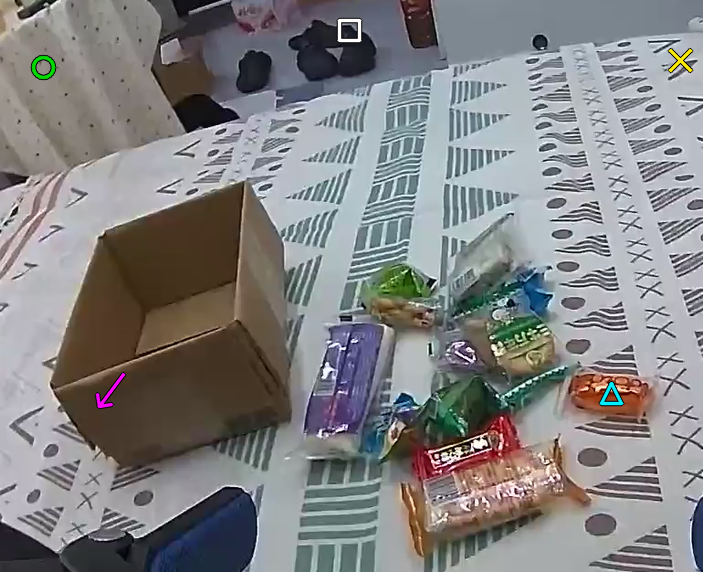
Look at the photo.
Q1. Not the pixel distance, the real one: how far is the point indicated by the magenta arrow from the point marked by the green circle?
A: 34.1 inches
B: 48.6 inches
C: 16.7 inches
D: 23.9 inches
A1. A

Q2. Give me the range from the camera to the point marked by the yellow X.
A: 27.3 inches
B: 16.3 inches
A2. A

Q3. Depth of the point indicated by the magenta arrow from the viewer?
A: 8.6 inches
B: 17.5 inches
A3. B

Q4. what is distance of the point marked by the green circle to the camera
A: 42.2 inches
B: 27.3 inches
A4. A

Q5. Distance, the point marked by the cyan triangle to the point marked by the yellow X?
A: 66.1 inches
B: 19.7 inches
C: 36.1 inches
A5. B

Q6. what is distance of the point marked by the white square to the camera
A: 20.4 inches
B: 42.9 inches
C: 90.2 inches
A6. C

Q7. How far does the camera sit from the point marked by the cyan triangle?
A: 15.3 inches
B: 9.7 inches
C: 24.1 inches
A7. A

